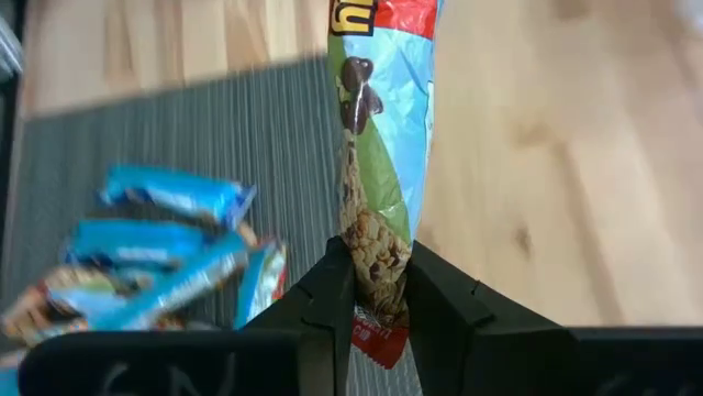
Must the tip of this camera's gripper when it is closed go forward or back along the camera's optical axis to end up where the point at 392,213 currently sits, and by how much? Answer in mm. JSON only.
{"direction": "back", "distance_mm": 21}

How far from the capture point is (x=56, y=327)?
0.274m

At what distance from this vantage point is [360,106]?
0.084m

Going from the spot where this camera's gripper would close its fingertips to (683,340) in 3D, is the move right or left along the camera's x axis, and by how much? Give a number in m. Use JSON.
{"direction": "right", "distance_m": 0.023}

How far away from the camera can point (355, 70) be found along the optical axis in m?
0.083

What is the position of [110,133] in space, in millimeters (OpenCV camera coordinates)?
(-227, -59, 338)

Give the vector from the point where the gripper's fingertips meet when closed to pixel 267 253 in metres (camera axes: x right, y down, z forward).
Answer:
(-0.068, 0.022, 0.144)

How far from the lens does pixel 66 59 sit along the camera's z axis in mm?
369

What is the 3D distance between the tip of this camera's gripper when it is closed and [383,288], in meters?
0.019

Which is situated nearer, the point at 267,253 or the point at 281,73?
the point at 267,253

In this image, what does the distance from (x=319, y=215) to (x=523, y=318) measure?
0.747 ft

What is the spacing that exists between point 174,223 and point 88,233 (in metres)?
0.066

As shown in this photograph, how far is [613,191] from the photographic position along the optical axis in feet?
0.817

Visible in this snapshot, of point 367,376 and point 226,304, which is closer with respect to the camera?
point 367,376

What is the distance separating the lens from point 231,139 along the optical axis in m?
0.312

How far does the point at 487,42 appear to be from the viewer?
290 mm

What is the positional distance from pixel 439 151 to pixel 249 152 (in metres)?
0.158

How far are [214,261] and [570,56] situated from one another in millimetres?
311

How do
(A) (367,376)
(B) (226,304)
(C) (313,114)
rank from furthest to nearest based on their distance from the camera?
(C) (313,114)
(B) (226,304)
(A) (367,376)

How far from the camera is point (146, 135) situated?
12.97 inches

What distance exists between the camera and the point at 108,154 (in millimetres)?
332

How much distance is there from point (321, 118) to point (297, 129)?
0.022 m

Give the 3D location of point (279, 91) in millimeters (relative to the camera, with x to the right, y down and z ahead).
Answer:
(-61, -91, 314)

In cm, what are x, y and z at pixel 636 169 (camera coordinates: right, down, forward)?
(20.2, -1.8, 24.9)

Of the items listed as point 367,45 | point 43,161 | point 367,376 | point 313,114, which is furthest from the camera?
point 43,161

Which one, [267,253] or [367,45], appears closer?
[367,45]

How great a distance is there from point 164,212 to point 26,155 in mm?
173
